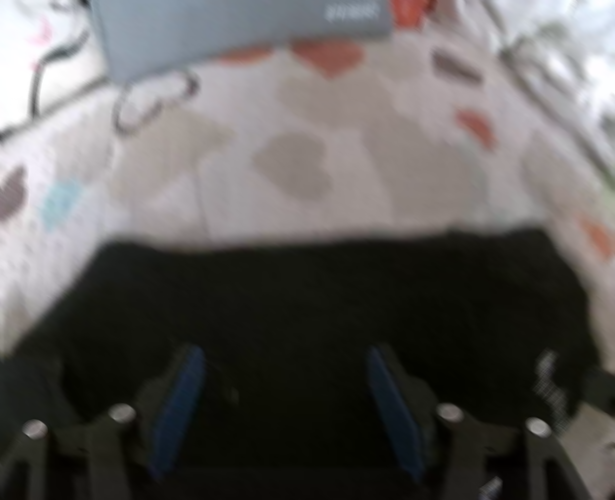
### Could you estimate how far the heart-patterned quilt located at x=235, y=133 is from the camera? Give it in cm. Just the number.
25

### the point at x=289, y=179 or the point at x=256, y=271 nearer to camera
point at x=256, y=271

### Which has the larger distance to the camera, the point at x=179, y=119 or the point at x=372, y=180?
point at x=179, y=119

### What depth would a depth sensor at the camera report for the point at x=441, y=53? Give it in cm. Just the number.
35

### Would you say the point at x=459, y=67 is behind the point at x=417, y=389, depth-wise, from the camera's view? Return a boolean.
true

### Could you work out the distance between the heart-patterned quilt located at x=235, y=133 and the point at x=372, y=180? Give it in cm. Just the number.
12

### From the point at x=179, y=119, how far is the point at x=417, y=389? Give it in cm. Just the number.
29

